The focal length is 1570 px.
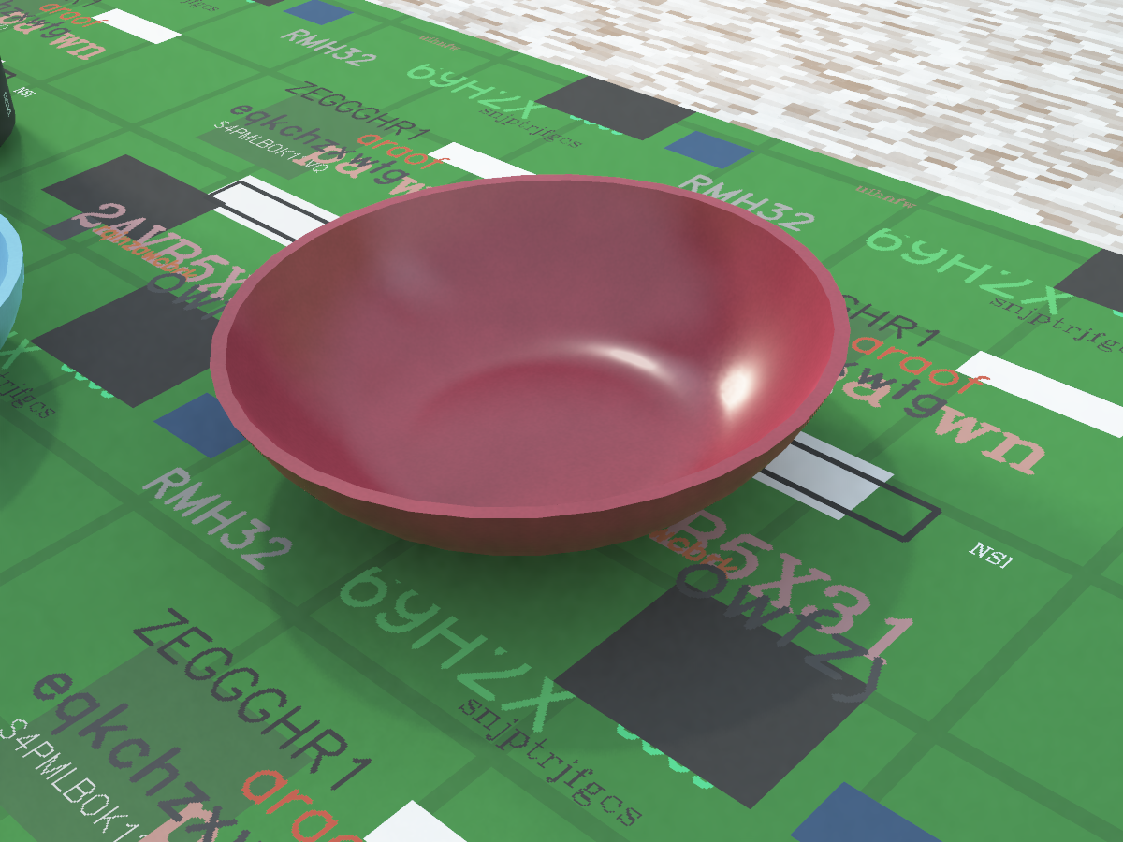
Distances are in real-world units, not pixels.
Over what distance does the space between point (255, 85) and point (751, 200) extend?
170 millimetres

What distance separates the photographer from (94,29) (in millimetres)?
533

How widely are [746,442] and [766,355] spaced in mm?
25

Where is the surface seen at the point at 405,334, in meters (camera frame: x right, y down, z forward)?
(-0.034, -0.019, 0.347)

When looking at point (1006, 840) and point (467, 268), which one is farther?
point (467, 268)

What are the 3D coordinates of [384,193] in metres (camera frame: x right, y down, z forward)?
(-0.048, -0.062, 0.425)

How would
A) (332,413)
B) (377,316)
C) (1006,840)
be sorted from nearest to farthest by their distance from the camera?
(1006,840) → (332,413) → (377,316)

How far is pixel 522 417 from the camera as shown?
1.083ft

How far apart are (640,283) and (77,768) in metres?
0.16

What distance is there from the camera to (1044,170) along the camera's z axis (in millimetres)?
1909

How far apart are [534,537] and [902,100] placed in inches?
76.13

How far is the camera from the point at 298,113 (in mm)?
470

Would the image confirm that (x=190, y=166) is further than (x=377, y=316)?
Yes

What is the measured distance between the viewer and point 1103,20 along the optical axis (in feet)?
7.49

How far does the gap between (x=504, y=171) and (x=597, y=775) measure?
219 millimetres

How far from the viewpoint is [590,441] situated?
322 mm

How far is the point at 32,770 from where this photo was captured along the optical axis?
0.26 metres

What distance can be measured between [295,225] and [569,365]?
0.346ft

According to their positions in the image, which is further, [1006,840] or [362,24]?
[362,24]

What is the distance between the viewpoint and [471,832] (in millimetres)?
246

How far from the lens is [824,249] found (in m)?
0.39

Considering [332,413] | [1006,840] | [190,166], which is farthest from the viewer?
[190,166]

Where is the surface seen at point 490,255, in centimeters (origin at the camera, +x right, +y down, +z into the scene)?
(-1.6, -3.8, 35.7)
